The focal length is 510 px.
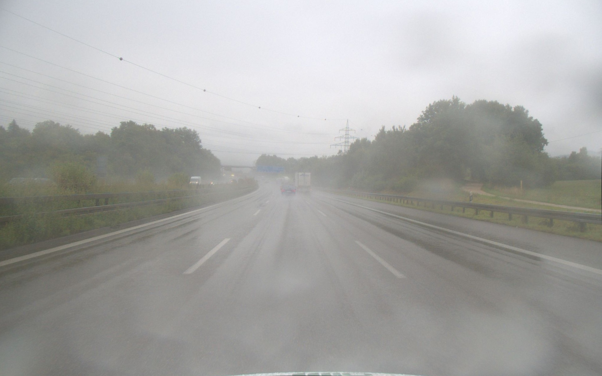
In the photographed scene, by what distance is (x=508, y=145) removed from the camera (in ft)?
225

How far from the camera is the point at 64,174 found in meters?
20.0

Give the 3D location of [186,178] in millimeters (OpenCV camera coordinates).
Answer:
(-9957, -487, 42175)

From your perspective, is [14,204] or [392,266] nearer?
[392,266]

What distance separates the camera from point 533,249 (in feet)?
41.1

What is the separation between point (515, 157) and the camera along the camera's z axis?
67214 mm

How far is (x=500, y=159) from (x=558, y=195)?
3010cm

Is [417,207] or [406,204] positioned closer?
[417,207]

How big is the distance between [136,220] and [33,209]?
8.06 meters

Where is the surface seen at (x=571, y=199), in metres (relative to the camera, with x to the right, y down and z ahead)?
(20.08, 1.01, 38.31)

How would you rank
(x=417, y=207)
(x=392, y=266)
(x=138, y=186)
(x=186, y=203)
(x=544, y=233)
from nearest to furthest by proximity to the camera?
(x=392, y=266) < (x=544, y=233) < (x=138, y=186) < (x=186, y=203) < (x=417, y=207)

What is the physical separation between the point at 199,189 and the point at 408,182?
30.1 meters

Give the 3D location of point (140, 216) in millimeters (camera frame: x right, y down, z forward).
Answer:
(-6934, 1243, 21291)

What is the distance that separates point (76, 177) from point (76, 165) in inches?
27.6

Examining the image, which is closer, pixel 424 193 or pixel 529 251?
pixel 529 251

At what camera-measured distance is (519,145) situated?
6775 cm

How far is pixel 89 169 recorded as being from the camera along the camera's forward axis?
21.5m

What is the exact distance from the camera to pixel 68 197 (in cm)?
1565

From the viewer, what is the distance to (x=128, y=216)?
20.0 m

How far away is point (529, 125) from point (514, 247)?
71.2 metres

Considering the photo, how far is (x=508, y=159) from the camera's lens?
67438 millimetres

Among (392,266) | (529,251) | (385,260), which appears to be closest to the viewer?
(392,266)

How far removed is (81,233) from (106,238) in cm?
134
